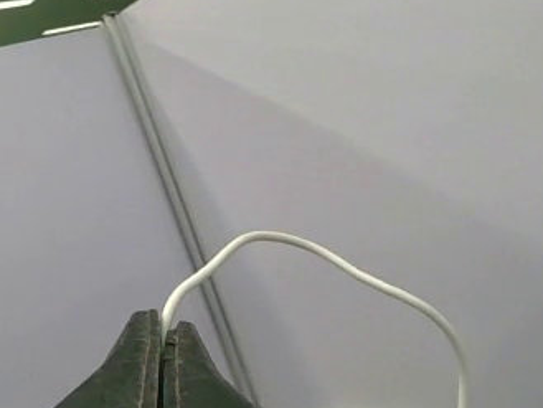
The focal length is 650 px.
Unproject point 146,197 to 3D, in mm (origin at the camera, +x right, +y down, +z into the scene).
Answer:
(-231, -12, 1171)

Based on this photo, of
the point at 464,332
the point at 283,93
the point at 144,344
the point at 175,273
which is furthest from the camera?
the point at 175,273

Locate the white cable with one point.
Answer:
[337,258]

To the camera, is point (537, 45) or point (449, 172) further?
point (449, 172)

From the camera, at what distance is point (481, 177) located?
85.0cm

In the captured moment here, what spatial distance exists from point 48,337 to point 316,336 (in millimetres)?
450

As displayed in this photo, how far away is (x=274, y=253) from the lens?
1.11 m

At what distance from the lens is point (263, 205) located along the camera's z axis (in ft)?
3.60

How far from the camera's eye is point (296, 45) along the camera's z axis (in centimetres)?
96.0

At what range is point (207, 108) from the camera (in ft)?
3.64

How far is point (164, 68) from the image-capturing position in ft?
3.76

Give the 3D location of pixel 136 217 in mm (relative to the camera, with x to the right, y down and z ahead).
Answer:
(-245, 24, 1150)

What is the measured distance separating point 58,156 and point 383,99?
20.86 inches

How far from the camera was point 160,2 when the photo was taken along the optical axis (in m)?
1.10

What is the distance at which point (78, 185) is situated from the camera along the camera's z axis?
1.07m

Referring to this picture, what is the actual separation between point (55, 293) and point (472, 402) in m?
0.66

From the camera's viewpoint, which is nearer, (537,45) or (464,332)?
(537,45)

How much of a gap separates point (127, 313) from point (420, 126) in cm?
57.1
